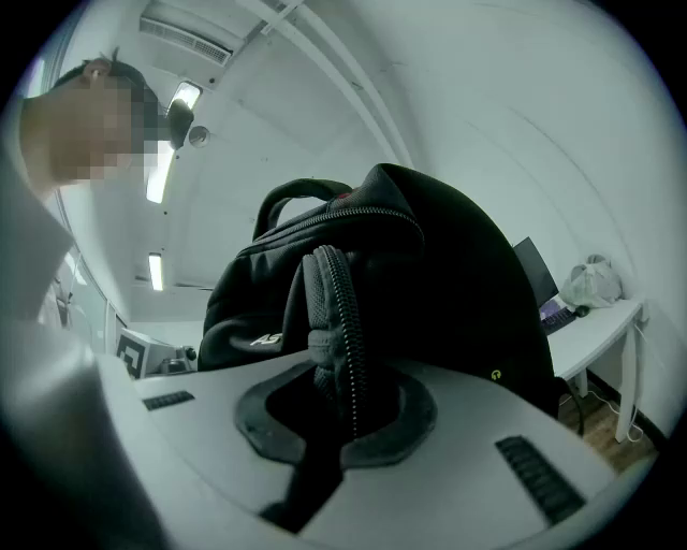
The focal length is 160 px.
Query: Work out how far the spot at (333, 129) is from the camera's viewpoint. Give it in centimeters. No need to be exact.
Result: 159 centimeters
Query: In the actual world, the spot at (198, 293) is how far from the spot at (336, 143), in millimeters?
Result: 4092 millimeters
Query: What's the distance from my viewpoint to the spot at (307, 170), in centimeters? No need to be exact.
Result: 200 centimeters
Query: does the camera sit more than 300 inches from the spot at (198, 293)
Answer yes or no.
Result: No
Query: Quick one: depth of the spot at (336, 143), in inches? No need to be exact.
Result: 70 inches
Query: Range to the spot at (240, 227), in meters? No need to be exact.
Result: 2.44 meters
